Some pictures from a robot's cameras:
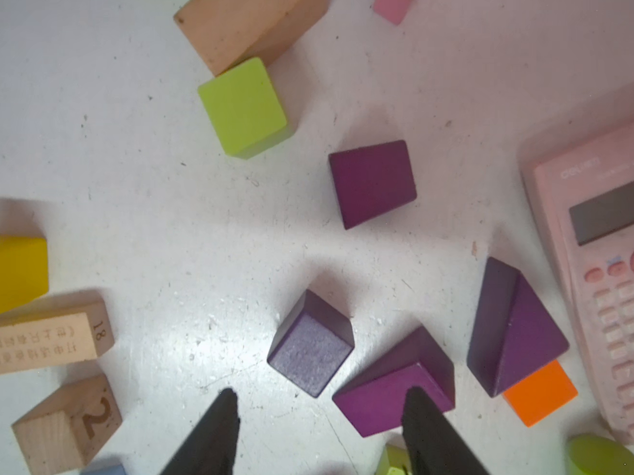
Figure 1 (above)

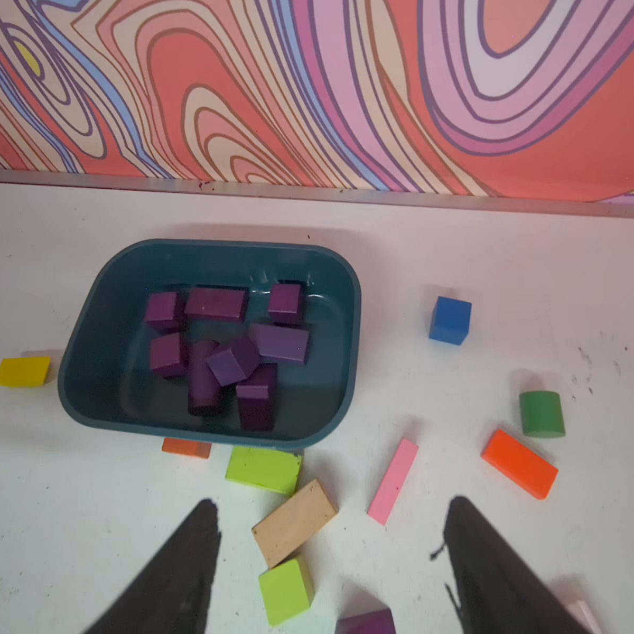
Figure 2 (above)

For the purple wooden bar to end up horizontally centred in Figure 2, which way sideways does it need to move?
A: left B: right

B

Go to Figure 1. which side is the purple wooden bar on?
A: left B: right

B

